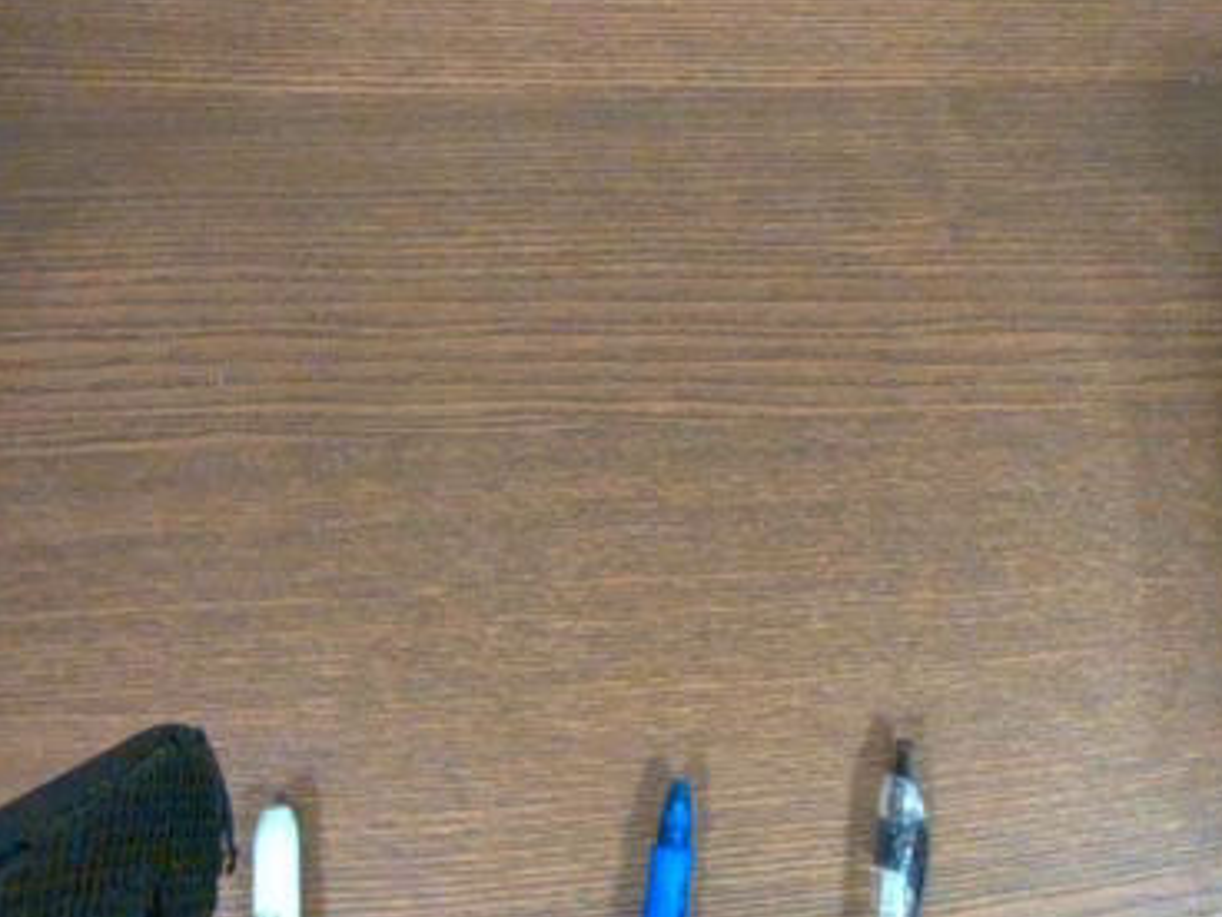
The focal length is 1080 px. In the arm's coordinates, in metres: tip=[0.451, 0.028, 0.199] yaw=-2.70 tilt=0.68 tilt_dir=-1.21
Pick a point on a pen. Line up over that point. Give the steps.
Pen: pixel (672, 895)
Spot straight below the gripper: (713, 688)
Error right in the picture ≈ -0.010 m
Error up in the picture ≈ -0.052 m
Picture right, in the arm's axes = (cos(yaw), sin(yaw)) = (cos(-2.70), sin(-2.70)) = (-0.904, -0.427)
Picture up, in the arm's axes = (-sin(yaw), cos(yaw)) = (0.427, -0.904)
Move = error right × picture right + error up × picture up = -0.010 × (-0.904, -0.427) + (-0.052) × (0.427, -0.904) = (-0.013, 0.051) m
Goal = tip + move = (0.451, 0.028) + (-0.013, 0.051) = (0.438, 0.079) m
Length of the move = √((-0.013)² + 0.051²) = 0.053 m
Lined up to begin with (within 0.02 m)? 0.053 ≥ 0.02, so no
